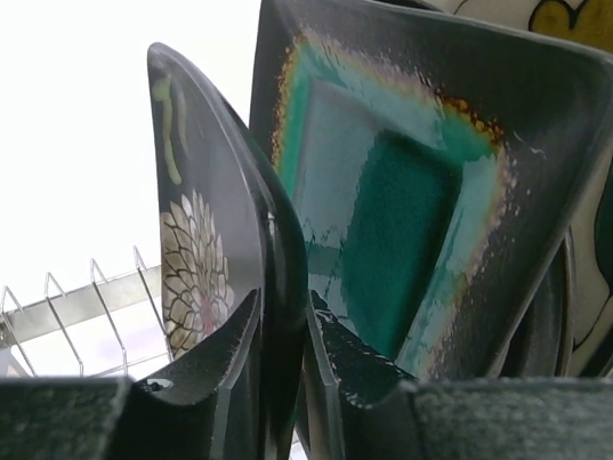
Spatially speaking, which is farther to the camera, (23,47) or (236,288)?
(23,47)

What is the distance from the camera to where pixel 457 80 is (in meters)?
0.12

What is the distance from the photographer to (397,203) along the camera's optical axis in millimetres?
169

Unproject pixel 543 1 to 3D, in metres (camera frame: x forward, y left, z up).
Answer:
(0.154, -0.079, 0.076)

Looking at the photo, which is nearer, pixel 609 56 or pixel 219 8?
pixel 609 56

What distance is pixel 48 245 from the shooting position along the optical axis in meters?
0.43

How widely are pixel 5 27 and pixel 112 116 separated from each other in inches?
3.79

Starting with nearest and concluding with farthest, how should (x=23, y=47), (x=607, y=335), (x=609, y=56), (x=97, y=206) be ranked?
(x=609, y=56)
(x=607, y=335)
(x=23, y=47)
(x=97, y=206)

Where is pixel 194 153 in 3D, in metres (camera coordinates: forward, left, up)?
(0.196, 0.049, 0.033)

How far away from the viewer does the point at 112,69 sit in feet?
1.20

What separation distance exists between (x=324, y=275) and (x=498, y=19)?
138 mm

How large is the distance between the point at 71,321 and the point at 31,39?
22.0cm

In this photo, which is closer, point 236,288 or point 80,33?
point 236,288

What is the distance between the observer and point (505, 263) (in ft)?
0.37

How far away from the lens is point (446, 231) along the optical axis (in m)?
0.14

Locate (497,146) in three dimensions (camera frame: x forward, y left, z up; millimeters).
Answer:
(116, -48, 21)

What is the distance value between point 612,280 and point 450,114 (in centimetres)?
7.7

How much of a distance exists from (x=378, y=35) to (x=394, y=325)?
105 mm

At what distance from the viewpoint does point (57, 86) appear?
0.36 m

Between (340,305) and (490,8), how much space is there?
141 mm

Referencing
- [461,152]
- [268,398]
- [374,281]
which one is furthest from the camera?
[374,281]

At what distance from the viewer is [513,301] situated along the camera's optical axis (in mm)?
110

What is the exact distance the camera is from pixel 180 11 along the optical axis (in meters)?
0.35
